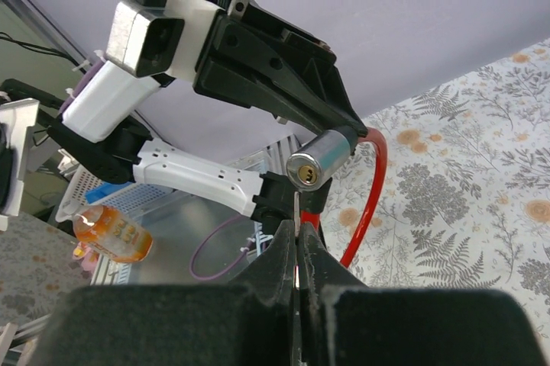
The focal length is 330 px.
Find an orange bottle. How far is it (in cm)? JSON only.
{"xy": [105, 228], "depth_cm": 69.2}
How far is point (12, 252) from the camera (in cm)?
181.8
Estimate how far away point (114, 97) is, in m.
0.405
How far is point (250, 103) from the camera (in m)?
0.246
